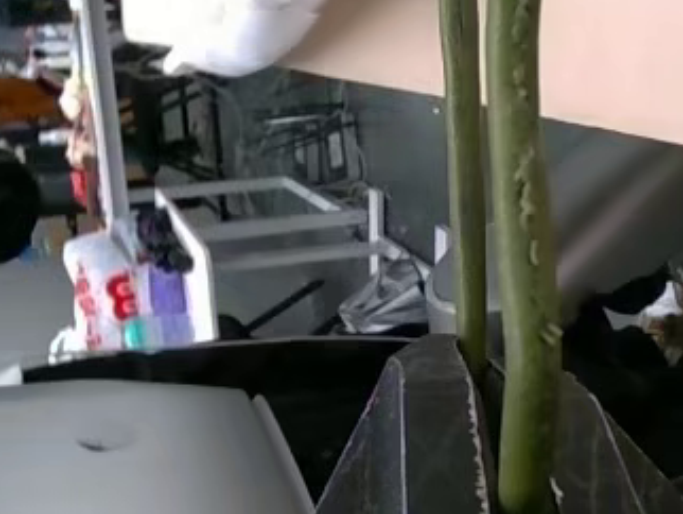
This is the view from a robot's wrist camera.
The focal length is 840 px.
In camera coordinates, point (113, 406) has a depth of 12.5 inches.
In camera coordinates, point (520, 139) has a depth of 2.4 inches.
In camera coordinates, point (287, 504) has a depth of 10.7 inches.
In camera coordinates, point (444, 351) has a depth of 3.3 inches.
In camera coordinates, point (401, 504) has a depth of 2.5 inches.
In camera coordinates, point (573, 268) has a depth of 17.5 inches.
